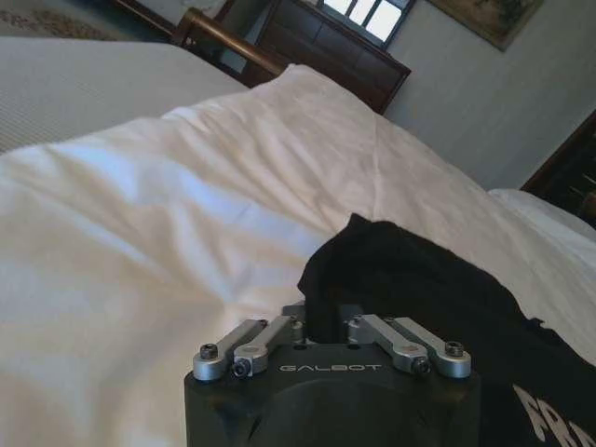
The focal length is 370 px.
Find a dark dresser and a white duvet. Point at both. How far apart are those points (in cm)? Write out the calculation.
Dark dresser: at (299, 32), depth ≈ 278.3 cm
White duvet: at (152, 233), depth ≈ 25.0 cm
Offset in the image plane ≈ 150.3 cm
Depth offset = 278.3 - 25.0 = 253.3 cm
Distance = sqrt(offset in the image plane^2 + depth offset^2) = sqrt(150.3^2 + 253.3^2) = 294.5 cm
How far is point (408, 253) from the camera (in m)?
0.34
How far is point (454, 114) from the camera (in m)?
3.31
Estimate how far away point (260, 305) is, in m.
0.25
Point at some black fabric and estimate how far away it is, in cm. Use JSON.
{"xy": [375, 265], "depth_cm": 32.5}
